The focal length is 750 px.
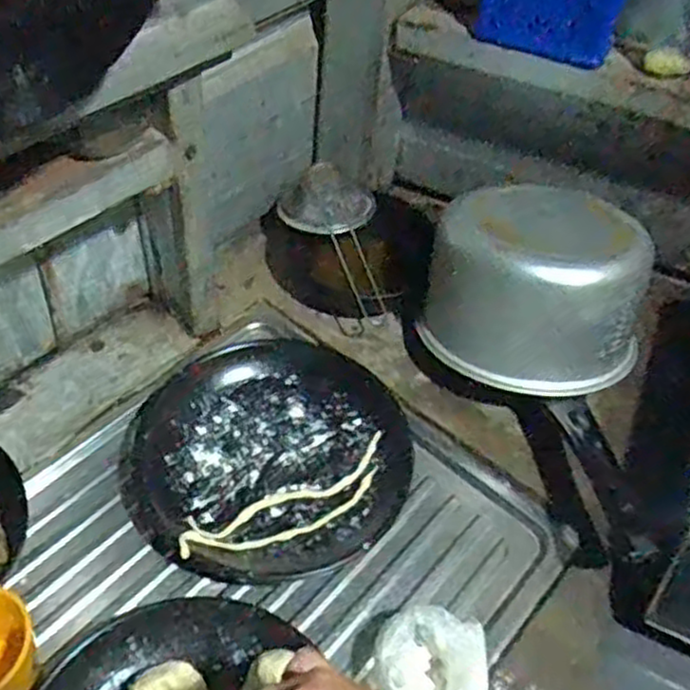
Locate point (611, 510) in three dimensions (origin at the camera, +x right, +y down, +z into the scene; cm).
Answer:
(23.6, 14.5, 68.6)

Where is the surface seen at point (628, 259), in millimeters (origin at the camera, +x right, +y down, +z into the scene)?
(322, -98, 863)

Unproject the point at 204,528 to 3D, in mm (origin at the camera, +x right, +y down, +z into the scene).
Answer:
(-129, 166, 691)

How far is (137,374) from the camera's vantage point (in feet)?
2.601

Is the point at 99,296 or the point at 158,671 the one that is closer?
the point at 158,671

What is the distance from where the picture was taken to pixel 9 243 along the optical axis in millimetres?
553

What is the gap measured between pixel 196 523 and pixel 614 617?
1.240ft

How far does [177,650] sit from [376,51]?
627 mm

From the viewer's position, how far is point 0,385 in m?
0.758

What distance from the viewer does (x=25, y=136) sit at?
521 mm

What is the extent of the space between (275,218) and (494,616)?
50.5 cm

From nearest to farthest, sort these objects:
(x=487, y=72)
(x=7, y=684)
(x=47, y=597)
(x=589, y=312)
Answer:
1. (x=7, y=684)
2. (x=47, y=597)
3. (x=589, y=312)
4. (x=487, y=72)

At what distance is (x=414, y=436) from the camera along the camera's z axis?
30.72 inches

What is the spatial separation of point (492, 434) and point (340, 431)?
15.7 centimetres

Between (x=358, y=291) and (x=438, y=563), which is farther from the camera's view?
(x=358, y=291)

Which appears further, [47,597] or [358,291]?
[358,291]

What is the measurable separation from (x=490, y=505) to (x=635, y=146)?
0.416 metres

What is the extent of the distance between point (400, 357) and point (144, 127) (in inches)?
14.65

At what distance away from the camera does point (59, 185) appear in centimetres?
56.0

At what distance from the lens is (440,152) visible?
3.052 feet

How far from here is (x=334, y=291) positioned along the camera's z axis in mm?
869

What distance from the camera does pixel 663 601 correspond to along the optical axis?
658mm

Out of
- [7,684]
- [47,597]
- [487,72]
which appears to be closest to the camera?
[7,684]
